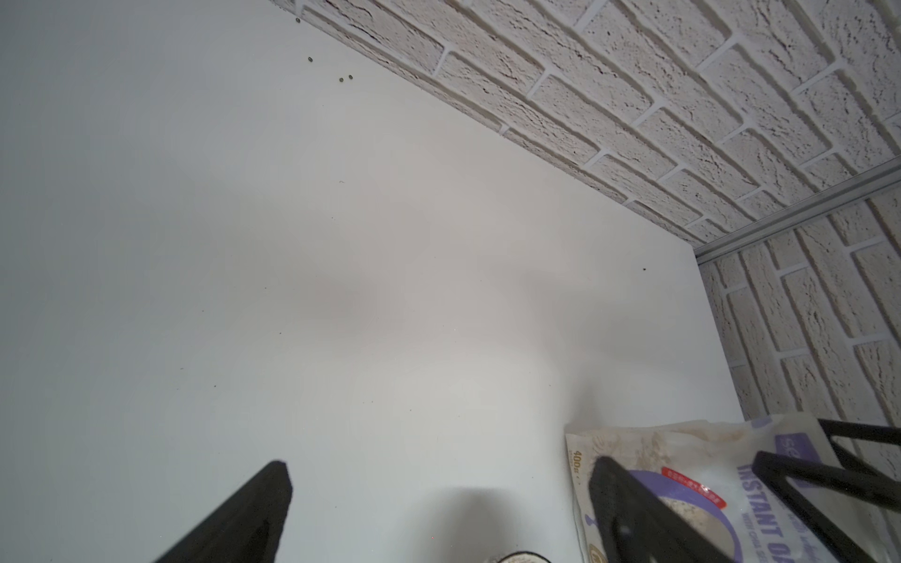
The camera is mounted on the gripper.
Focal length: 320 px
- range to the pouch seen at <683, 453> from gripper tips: 27.8 centimetres
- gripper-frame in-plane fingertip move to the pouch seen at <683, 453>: right: 20.3 centimetres and down: 15.1 centimetres
